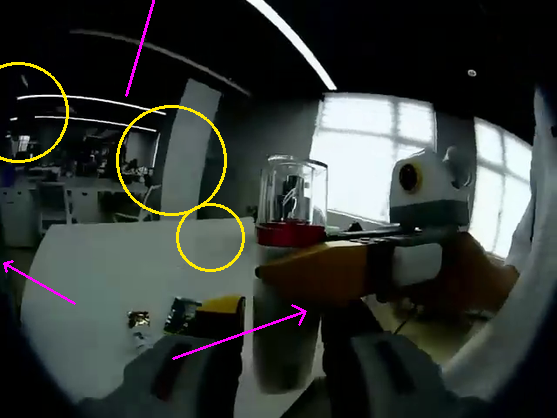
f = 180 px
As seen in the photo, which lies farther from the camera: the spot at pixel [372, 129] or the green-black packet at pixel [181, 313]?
The spot at pixel [372, 129]
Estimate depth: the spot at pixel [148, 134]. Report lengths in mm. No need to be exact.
4150 mm
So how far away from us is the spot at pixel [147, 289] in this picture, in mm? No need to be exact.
419 mm
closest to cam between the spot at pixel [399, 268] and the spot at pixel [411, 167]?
The spot at pixel [399, 268]
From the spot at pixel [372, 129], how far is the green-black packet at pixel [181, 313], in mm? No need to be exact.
2679 mm
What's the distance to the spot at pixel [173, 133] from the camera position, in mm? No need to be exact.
2294 mm
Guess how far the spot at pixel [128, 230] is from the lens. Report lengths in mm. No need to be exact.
751 mm
